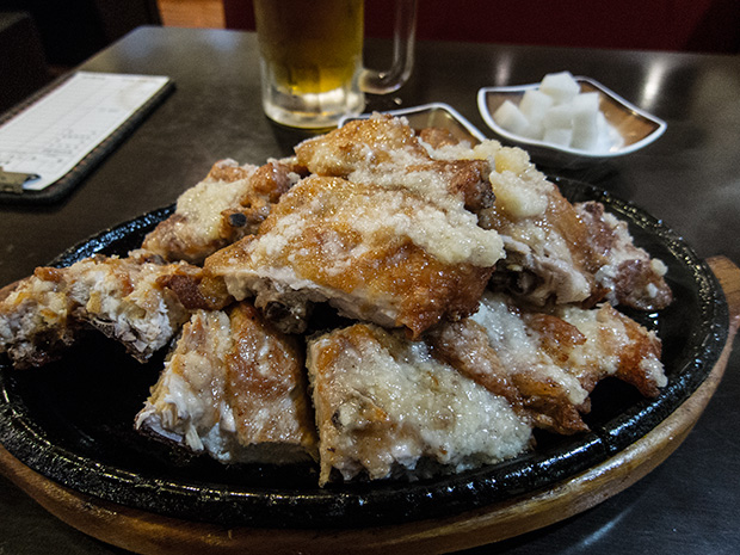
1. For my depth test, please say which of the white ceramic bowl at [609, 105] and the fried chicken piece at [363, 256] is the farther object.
white ceramic bowl
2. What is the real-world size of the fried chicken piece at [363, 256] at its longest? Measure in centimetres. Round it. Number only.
11
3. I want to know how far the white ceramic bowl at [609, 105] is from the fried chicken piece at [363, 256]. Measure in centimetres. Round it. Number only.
31
